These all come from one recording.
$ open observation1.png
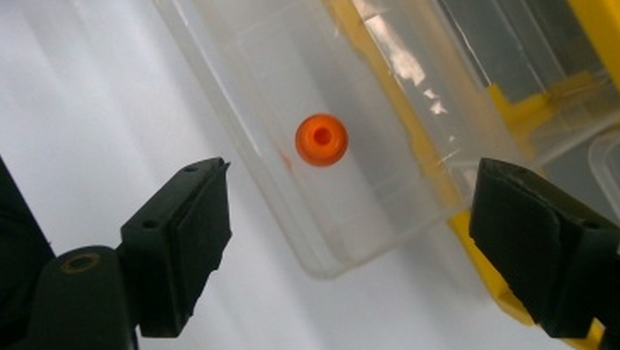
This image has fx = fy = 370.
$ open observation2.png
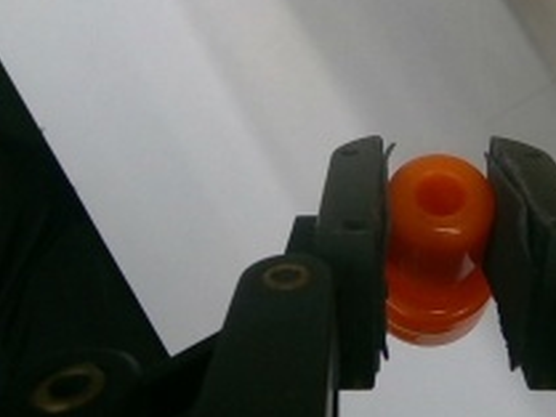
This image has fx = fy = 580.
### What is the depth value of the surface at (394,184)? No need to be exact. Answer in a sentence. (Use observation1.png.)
The camera is separated from the surface at (394,184) by 0.31 m.

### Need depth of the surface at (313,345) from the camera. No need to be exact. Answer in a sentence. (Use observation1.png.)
By my estimate, the surface at (313,345) is 0.31 m from the camera.

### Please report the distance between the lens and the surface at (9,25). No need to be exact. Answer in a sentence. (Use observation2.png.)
The surface at (9,25) has a depth from the camera of 0.35 m.

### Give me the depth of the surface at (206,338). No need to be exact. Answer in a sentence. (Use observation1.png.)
The image puts the surface at (206,338) at a depth of 0.31 m.

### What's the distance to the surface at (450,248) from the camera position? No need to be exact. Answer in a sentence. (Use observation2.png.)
Along the camera's viewing axis, the surface at (450,248) is 0.09 m out.

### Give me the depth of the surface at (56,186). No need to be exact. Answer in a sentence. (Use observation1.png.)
The camera is separated from the surface at (56,186) by 0.31 m.

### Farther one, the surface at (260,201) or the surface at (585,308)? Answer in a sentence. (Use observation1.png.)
Between the surface at (260,201) and the surface at (585,308), the greater distance from the camera belongs to the surface at (260,201).

